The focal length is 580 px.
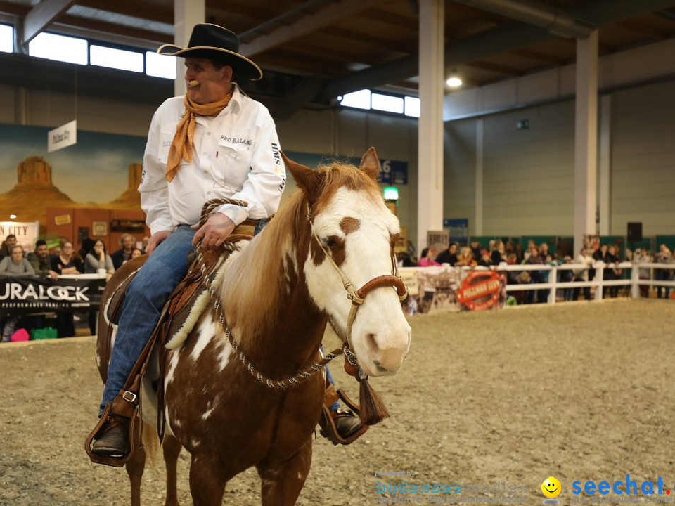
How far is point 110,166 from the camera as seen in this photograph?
58.1ft

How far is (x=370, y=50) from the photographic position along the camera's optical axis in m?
18.3

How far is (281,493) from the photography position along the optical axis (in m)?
2.04

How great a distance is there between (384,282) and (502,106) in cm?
2332

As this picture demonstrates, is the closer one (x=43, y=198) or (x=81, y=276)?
(x=81, y=276)

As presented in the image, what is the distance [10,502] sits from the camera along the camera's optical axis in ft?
9.93

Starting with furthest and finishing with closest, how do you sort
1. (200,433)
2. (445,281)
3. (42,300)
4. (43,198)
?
(43,198), (445,281), (42,300), (200,433)

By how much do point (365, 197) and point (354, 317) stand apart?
0.35m

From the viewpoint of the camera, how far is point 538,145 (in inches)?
903

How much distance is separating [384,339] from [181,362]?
0.97 metres

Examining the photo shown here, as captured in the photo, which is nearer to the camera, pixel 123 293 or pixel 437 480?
pixel 123 293

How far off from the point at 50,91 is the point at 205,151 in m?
17.0

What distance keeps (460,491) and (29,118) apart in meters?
17.2

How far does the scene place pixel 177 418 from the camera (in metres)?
2.00

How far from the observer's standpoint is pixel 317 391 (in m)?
1.98

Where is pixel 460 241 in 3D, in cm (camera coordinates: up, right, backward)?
(50, 529, -2490)

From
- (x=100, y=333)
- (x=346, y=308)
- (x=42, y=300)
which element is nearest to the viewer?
(x=346, y=308)

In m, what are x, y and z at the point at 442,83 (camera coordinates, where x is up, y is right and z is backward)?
(3.78, 2.35, -12.95)

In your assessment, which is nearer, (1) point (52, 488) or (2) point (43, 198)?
(1) point (52, 488)

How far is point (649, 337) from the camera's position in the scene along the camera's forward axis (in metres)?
8.36

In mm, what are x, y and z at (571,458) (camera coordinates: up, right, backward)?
(-1334, 1515, -3777)

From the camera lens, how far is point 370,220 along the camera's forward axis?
154 centimetres

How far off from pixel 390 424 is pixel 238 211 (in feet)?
9.35
